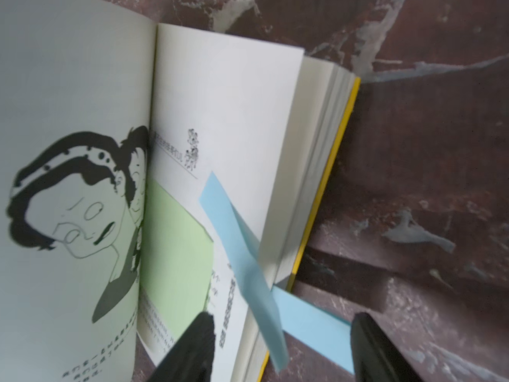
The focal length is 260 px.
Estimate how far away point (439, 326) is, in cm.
10.6
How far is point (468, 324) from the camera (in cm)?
10.1
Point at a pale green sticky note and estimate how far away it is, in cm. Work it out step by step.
Position in the image: (176, 244)
Opposite edges: (173, 336), (180, 205)
Size in pixels = sqrt((180 - 173)^2 + (336 - 205)^2) = 131 px
Physical size: about 8.0 cm
Distance = focal length * physical size / size in pixels = 260 * 8.0 / 131 = 15.9 cm
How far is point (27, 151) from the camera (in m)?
0.10
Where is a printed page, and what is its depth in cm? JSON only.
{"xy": [38, 58], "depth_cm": 9.3}
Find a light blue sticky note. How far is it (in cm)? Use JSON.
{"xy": [214, 201], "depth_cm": 12.0}
